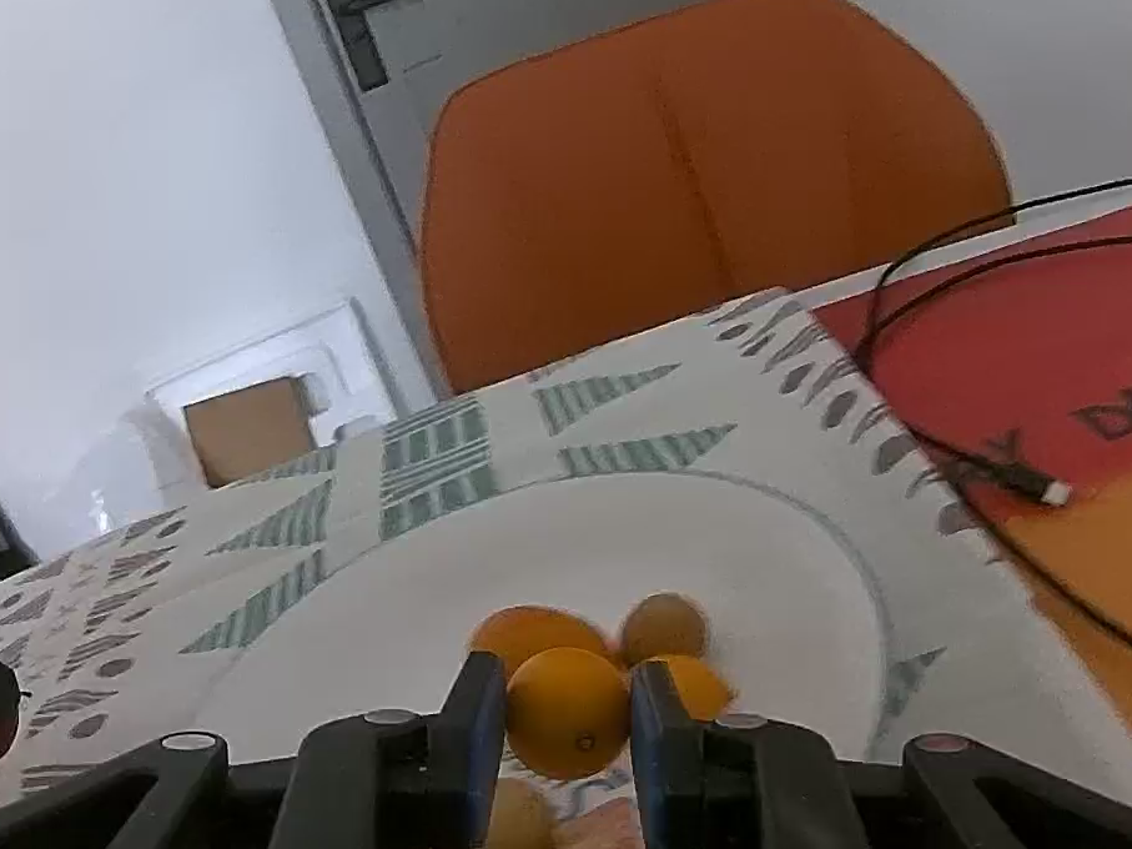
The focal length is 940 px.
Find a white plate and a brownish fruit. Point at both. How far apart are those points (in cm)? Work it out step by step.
White plate: pixel (361, 628), depth ≈ 30.4 cm
Brownish fruit: pixel (664, 628), depth ≈ 25.8 cm
Gap across the image ≈ 9.7 cm
Depth gap = 30.4 - 25.8 = 4.6 cm
Straight-line distance = √(gap across the image² + depth gap²) = √(9.7² + 4.6²) = 10.7 cm
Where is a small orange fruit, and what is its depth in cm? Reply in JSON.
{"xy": [566, 712], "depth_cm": 12.5}
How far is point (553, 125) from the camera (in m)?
0.724
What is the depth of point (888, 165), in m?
0.696
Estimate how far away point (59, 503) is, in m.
1.648
